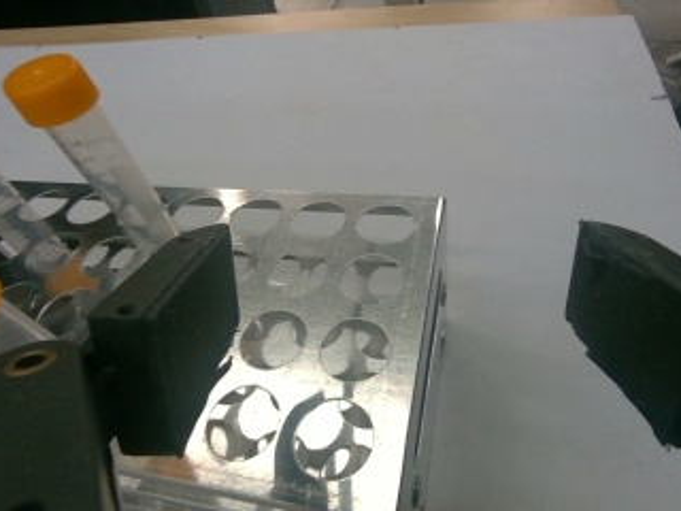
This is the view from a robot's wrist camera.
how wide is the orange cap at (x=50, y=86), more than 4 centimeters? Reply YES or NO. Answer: NO.
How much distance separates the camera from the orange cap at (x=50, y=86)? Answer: 12.5 centimeters.
